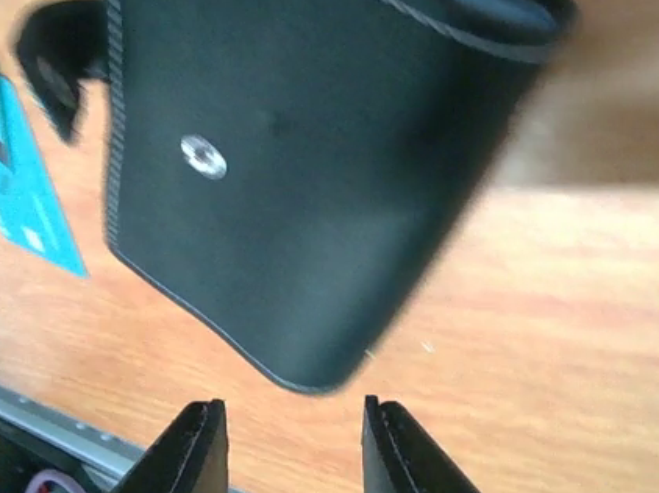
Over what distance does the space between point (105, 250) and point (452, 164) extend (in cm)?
15.4

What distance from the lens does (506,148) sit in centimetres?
10.7

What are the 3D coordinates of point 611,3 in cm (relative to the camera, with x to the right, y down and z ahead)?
(3.9, -3.4, 8.5)

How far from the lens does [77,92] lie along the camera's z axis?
0.133 meters

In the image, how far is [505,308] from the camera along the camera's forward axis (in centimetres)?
13.0

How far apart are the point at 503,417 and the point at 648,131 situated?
0.271ft

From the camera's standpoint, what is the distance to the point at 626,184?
0.100 metres

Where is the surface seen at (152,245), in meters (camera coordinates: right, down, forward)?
(-0.044, 0.000, 0.149)

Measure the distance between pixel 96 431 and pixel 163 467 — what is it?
36.7cm

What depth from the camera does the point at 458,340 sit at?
14.3cm

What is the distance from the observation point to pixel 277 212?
0.384 feet

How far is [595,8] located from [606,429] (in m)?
0.090

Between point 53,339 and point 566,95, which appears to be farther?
point 53,339

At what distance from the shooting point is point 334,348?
0.454 ft

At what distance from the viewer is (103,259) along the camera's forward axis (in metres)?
0.217

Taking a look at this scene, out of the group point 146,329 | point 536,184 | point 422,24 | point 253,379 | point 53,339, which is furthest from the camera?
point 53,339

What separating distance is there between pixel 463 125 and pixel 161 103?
0.191 ft

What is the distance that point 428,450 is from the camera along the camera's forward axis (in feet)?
0.252

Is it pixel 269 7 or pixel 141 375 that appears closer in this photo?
pixel 269 7

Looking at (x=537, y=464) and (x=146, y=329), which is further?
(x=146, y=329)

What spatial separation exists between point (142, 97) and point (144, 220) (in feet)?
0.122

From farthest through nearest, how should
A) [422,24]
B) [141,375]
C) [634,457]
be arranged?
[141,375]
[634,457]
[422,24]

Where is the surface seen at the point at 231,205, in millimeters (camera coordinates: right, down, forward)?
(-20, -8, 123)
